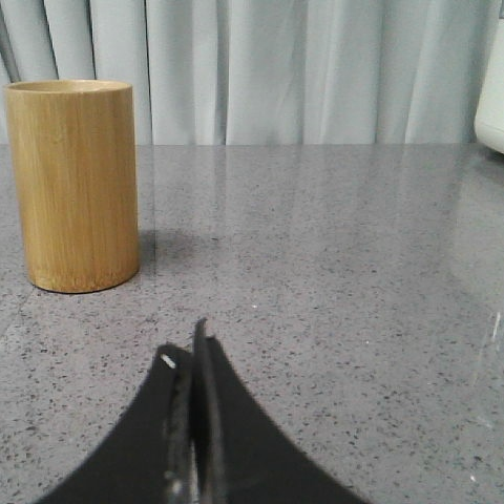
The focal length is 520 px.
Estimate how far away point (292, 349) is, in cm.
28.3
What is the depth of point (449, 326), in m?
0.302
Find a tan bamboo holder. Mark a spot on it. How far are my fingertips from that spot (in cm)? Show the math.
Where the fingertips would meet: pixel (193, 381), depth ~ 11.7 cm
Tan bamboo holder: pixel (70, 126), depth ~ 30.4 cm
Forward = object depth - fingertip depth = 30.4 - 11.7 = 18.7 cm
Right of the fingertips ~ -6.7 cm
Down from the fingertips ~ -9.8 cm
Distance = sqrt(forward**2 + right**2 + down**2) = sqrt(18.7**2 + (-6.7)**2 + (-9.8)**2) = 22.1 cm
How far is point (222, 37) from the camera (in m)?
0.699
